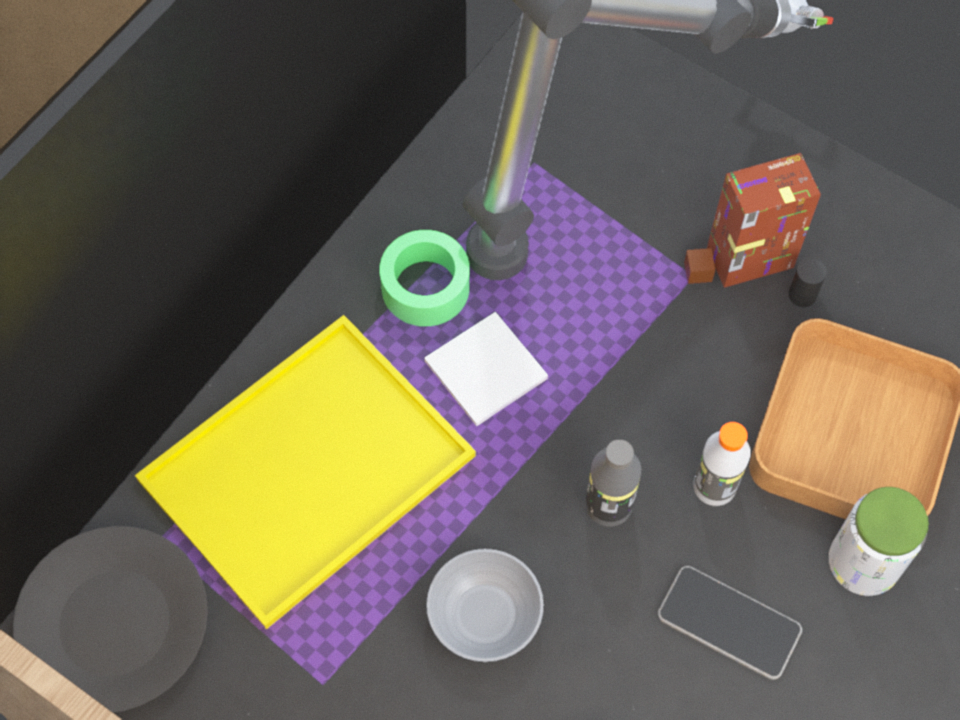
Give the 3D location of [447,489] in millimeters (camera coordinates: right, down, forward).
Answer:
(-38, 153, 1914)

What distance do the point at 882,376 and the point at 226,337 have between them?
92.9 cm

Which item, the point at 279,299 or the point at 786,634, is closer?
the point at 786,634

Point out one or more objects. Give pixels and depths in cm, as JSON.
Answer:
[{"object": "box", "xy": [762, 219], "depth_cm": 190.1}]

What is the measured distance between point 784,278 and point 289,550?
2.316 ft

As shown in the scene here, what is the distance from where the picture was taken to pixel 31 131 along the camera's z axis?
1656 mm

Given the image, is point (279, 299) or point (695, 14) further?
point (279, 299)

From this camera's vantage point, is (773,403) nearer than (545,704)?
No

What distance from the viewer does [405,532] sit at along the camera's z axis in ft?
6.202

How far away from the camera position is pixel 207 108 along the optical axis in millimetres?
1918

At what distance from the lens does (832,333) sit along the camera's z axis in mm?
1977

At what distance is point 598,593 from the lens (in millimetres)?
1859

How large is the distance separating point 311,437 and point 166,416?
435mm

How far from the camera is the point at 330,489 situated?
1910mm

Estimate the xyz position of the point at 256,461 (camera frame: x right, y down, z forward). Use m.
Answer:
(-0.266, 0.121, 1.925)

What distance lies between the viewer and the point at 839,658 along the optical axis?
1.828 meters

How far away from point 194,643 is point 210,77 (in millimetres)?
650

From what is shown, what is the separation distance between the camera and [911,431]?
194.7 centimetres
